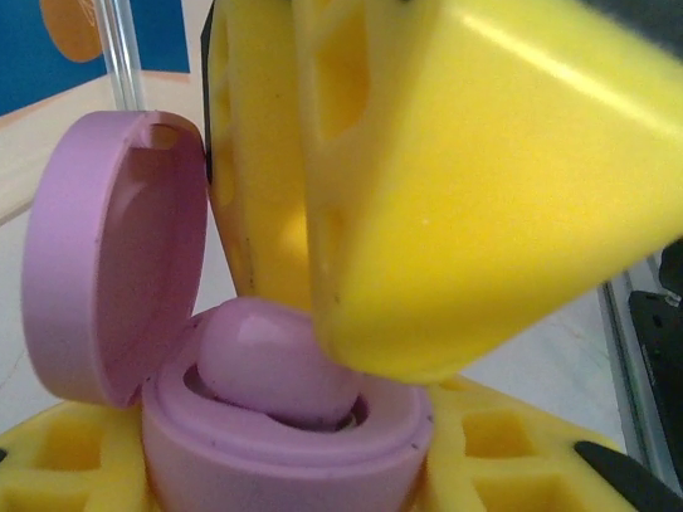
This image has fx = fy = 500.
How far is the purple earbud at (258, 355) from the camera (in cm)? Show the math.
Physical span ≈ 2.0 cm
Edges: (203, 337), (360, 389)
Span in pixels = sqrt((360 - 203)^2 + (389 - 337)^2) = 165 px
Distance from the camera = focal length * physical span / span in pixels = 500 * 2.0 / 165 = 6.1 cm
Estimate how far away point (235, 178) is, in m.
0.084
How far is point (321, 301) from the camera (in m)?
0.048
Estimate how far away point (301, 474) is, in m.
0.048
